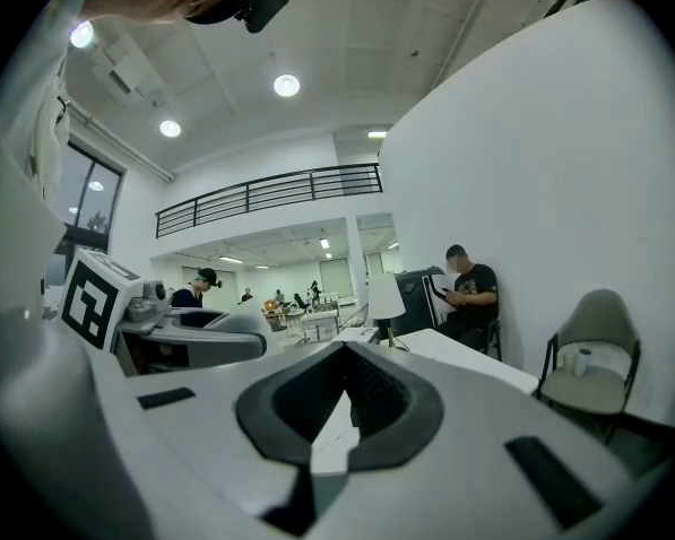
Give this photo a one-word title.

Workshop

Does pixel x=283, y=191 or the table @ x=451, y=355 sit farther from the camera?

pixel x=283, y=191

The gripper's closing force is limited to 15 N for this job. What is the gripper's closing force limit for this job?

The closing force limit is 15 N.

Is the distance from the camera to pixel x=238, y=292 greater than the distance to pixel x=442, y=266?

yes

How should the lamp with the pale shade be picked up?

Gently, by its stem, not the shade.

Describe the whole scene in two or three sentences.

A wide fisheye view shows a bright, white-walled room with a high ceiling, round ceiling lights and a balcony with a black railing. Grey gripper parts fill the foreground, with a black-and-white square marker on the left. People are seated or working further back, and an empty chair stands on the right.

